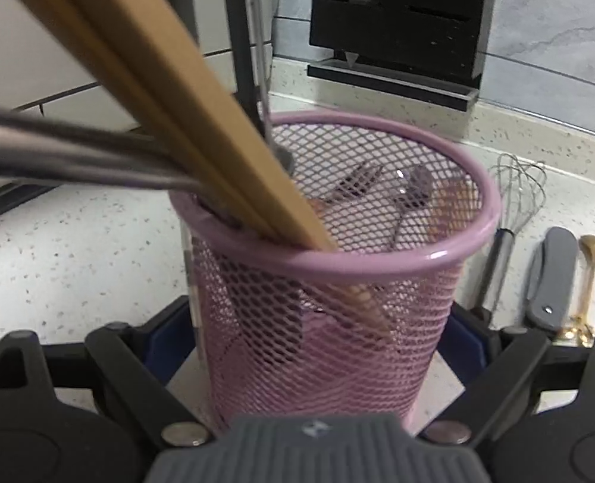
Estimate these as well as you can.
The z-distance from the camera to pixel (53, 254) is 26.8 cm.
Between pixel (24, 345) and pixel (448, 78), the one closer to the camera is pixel (24, 345).
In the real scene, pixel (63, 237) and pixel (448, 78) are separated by 36.2 cm, point to point.
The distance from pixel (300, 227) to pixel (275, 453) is 3.9 cm.
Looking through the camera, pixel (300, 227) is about 8.0 cm away.
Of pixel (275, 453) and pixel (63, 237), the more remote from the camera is pixel (63, 237).
